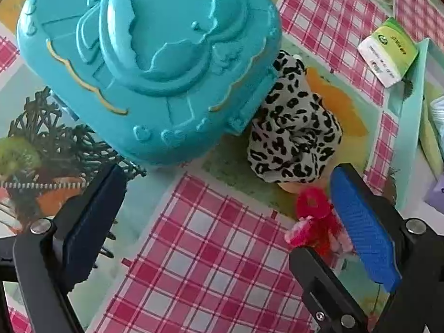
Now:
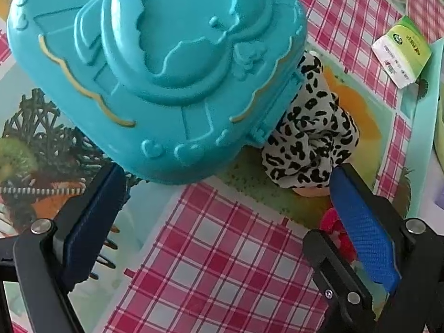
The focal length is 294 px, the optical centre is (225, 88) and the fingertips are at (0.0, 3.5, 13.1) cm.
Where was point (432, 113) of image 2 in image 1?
[416, 111]
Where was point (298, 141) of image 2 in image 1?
[279, 136]
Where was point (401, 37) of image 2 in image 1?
[386, 37]
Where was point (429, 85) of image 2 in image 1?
[414, 83]
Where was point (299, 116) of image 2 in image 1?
[281, 114]
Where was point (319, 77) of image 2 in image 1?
[300, 78]
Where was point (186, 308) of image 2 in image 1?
[180, 296]
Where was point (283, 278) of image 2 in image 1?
[274, 268]
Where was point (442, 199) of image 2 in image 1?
[432, 197]
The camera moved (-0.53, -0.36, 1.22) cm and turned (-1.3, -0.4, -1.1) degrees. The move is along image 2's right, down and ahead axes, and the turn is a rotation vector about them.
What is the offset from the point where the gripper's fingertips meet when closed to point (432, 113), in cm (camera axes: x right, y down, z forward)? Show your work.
Match in image 1: (416, 111)
Lens distortion: too large to triangulate
Depth by eye: about 19.2 cm
Right of the camera: about 16.5 cm
Down from the camera: about 2.0 cm
Offset = (right, down, depth) - fingertips = (16.5, 2.0, 19.2) - (0.0, 3.5, 13.1) = (16.5, -1.5, 6.1) cm
Would the fingertips close on that exact spot? no
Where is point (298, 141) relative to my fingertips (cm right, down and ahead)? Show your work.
Match in image 1: (279, 136)
Lens distortion: too large to triangulate
Depth by eye: about 12.6 cm
Right of the camera = (x - centre x) * depth / focal length = (298 - 225) * 12.6 / 294 = 3.1 cm
Down from the camera = (y - centre y) * depth / focal length = (141 - 88) * 12.6 / 294 = 2.3 cm
Offset = (right, down, depth) - fingertips = (3.1, 2.3, 12.6) - (0.0, 3.5, 13.1) = (3.1, -1.2, -0.5) cm
Would the fingertips close on that exact spot? maybe
